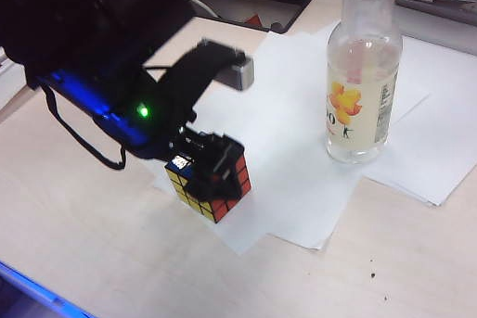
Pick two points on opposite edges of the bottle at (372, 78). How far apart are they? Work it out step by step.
True size ≈ 6.1 cm
Endpoints: (327, 78), (397, 79)
Size in pixels = √((397 − 327)² + (79 − 78)²) = 70 px
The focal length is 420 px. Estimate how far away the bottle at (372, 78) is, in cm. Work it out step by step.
Distance = focal length × true size / size in pixels = 420 × 6.1 / 70 = 36.6 cm
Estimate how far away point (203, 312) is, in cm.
38.7
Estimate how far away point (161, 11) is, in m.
0.281
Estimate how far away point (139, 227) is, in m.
0.450
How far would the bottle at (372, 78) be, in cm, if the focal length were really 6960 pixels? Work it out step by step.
Distance = focal length × true size / size in pixels = 6960 × 6.1 / 70 = 606.5 cm
